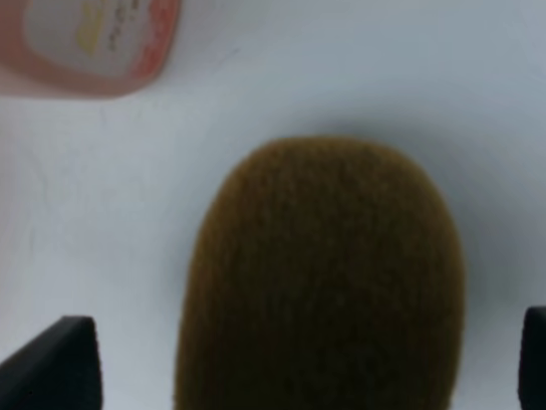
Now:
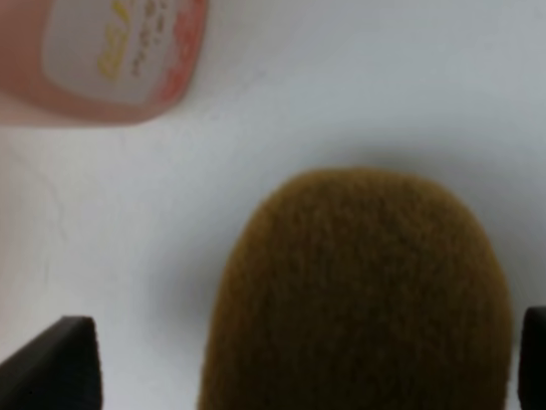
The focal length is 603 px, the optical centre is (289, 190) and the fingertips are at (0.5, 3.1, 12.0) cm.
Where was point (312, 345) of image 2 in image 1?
[277, 292]
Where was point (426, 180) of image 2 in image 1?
[387, 146]
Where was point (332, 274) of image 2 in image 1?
[295, 228]
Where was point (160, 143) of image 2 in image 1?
[138, 117]
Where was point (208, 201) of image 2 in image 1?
[185, 173]
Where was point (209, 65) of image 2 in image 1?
[185, 44]
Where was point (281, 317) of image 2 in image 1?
[250, 271]
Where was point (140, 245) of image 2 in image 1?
[121, 218]
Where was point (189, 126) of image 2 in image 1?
[165, 100]
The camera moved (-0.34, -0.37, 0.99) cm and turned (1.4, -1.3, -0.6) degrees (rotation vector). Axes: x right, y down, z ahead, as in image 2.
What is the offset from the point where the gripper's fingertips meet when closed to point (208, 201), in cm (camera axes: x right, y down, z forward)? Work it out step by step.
In image 1: (185, 173)
Lens distortion: small
Without the rotation = (185, 173) rotated by (-1.4, 1.3, 0.6) degrees = (199, 187)
Shift in y = 187 − 201 = -14 px
Pixels from centre = 187 − 190 = -3 px
Depth = (focal length × move down − pixels from centre × move ahead) ÷ shift = (603 × (-0.37) − (-3) × 0.99) ÷ (-14) = (-223.11 − (-2.97)) ÷ (-14) = -220.14 ÷ (-14) = 15.7 cm
Right of the camera = (x − centre x) × depth ÷ focal length = (208 − 289) × 15.7 ÷ 603 = -2.1 cm
Down from the camera = (y − centre y) × depth ÷ focal length = (201 − 190) × 15.7 ÷ 603 = 0.3 cm
Offset = (right, down, depth) − fingertips = (-2.1, 0.3, 15.7) − (0.5, 3.1, 12.0) = (-2.6, -2.8, 3.7) cm
Would closing now pinch that exact spot? no
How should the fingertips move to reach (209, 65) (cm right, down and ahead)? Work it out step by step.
In image 1: (185, 44)
Lens distortion: small
Without the rotation = (185, 44) rotated by (-1.4, 1.3, 0.6) degrees = (201, 59)
Shift in x = 201 − 209 = -8 px, too small to triangulate
Depth ≈ 14.5 cm
Right of the camera = (x − centre x) × depth ÷ focal length = (209 − 289) × 14.5 ÷ 603 = -1.9 cm
Down from the camera = (y − centre y) × depth ÷ focal length = (65 − 190) × 14.5 ÷ 603 = -3.0 cm
Offset = (right, down, depth) − fingertips = (-1.9, -3.0, 14.5) − (0.5, 3.1, 12.0) = (-2.4, -6.1, 2.5) cm
Would closing now pinch that exact spot? no
